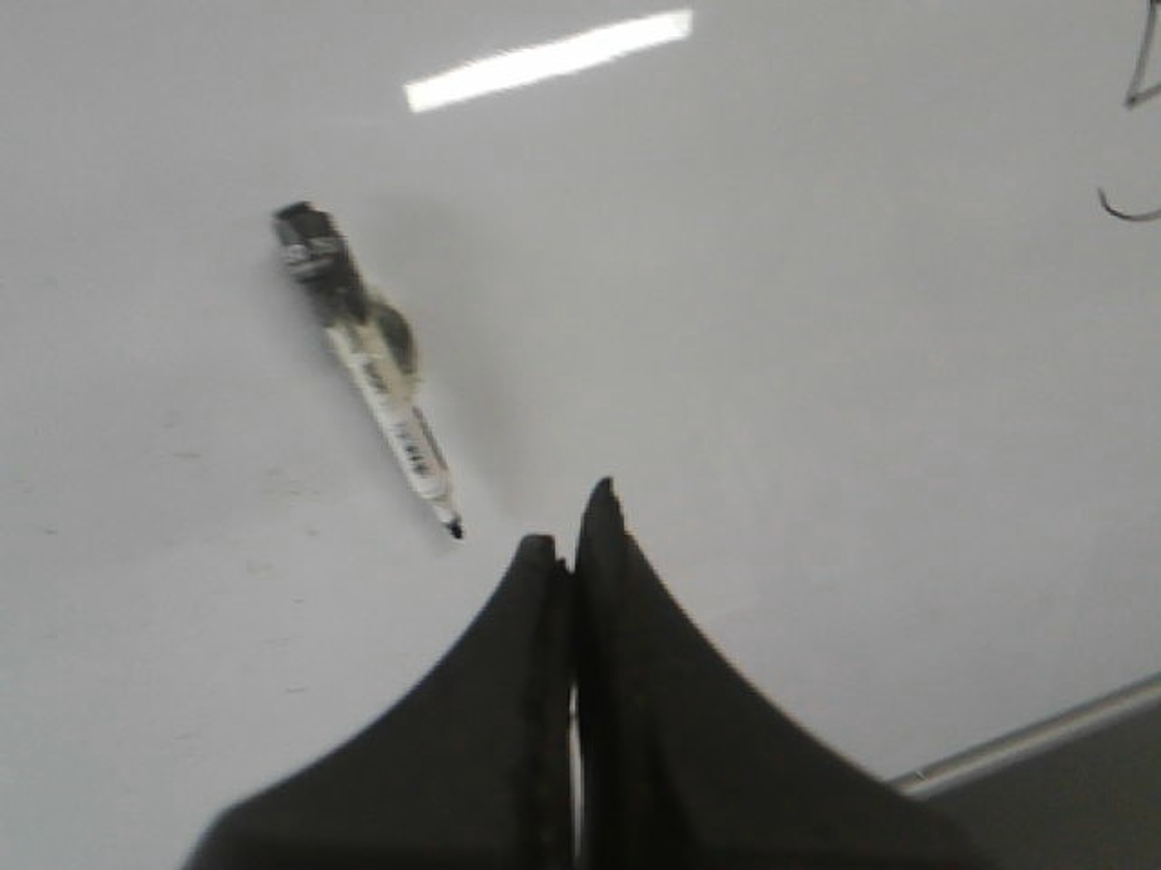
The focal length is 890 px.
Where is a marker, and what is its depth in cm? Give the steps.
Position in the image: (369, 334)
Edges: (294, 204), (449, 474)
Span in pixels = √((449 − 294)² + (474 − 204)²) = 311 px
Real span ≈ 11.2 cm
Distance from the camera = focal length × real span / span in pixels = 890 × 11.2 / 311 = 32.1 cm
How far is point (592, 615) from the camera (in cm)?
10.9
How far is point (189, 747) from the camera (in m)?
0.366
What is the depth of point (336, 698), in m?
0.375
